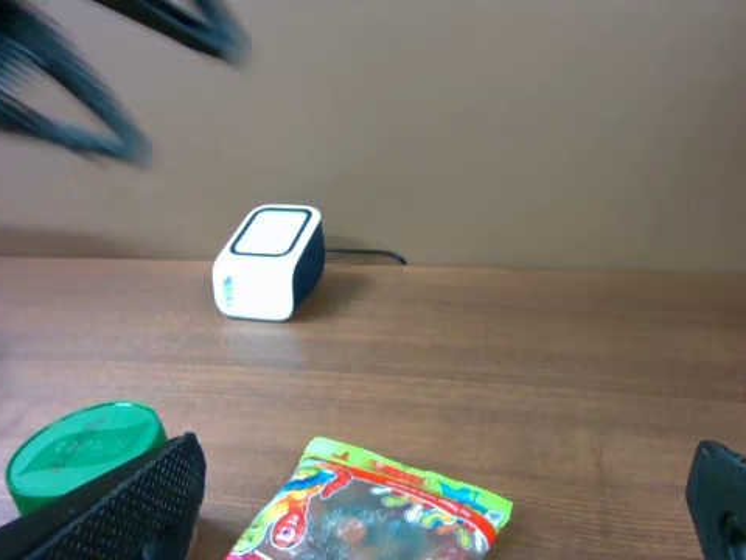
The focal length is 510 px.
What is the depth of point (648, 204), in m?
0.578
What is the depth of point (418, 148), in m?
0.580
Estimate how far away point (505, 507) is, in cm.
28.1
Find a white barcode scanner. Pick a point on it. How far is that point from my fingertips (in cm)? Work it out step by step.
Where the fingertips would meet: at (445, 463), depth ≈ 9.5 cm
White barcode scanner: at (272, 257), depth ≈ 51.0 cm
Ahead = object depth - fingertip depth = 51.0 - 9.5 = 41.5 cm
Right of the fingertips ≈ -17.6 cm
Down from the fingertips ≈ -5.6 cm
Straight-line distance = sqrt(ahead^2 + right^2 + down^2) = sqrt(41.5^2 + (-17.6)^2 + (-5.6)^2) = 45.4 cm
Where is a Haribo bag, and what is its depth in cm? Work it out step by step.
Pixel: (362, 507)
Opposite edges: (274, 498), (502, 498)
Size in pixels = 502 - 274 = 228 px
Real size ≈ 12.5 cm
Distance = focal length * real size / size in pixels = 510 * 12.5 / 228 = 28.0 cm
